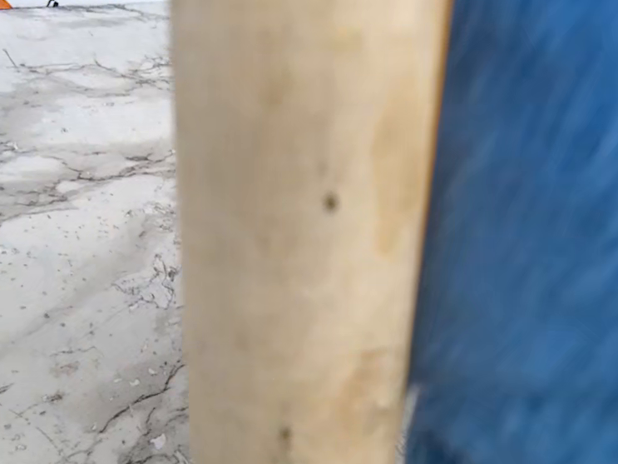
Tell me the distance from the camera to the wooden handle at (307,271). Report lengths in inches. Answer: 1.9 in.
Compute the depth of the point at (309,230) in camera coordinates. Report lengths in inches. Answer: 1.8 in.
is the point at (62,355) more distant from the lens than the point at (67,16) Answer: Nope.
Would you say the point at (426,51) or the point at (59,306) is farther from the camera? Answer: The point at (59,306).
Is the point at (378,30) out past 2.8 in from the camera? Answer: Nope.
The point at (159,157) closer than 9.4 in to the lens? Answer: Nope.
